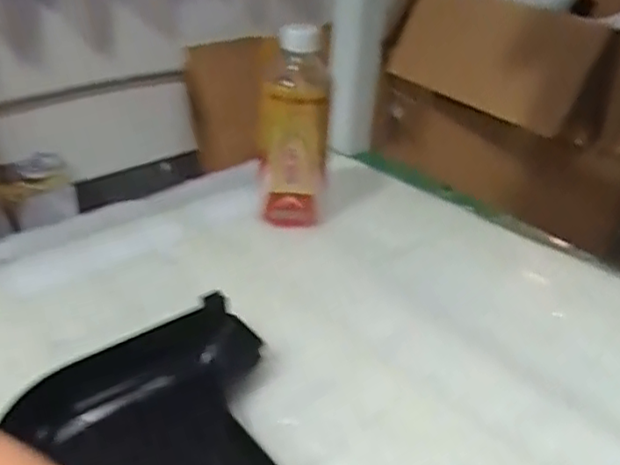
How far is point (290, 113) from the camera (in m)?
0.588
